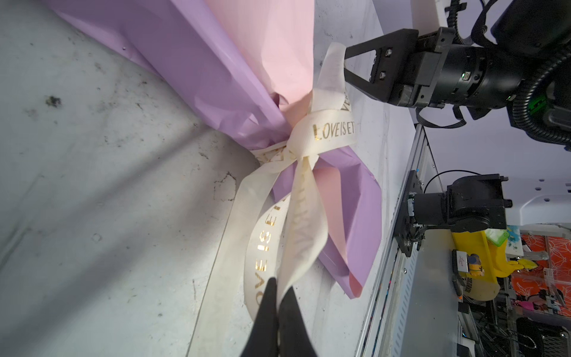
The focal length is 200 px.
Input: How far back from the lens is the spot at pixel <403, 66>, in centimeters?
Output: 21.5
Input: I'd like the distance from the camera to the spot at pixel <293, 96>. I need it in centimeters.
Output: 13.2
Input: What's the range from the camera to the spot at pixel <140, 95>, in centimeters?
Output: 13.4
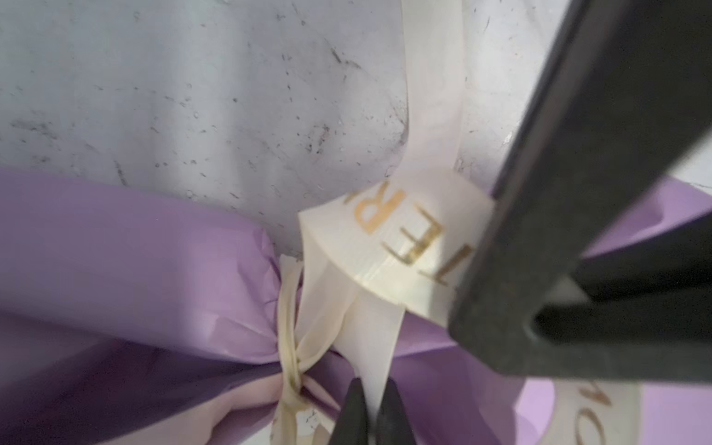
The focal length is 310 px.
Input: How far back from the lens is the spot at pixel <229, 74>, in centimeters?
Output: 14.5
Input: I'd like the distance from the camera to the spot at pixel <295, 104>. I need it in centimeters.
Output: 14.6
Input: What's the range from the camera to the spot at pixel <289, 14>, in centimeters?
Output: 14.0
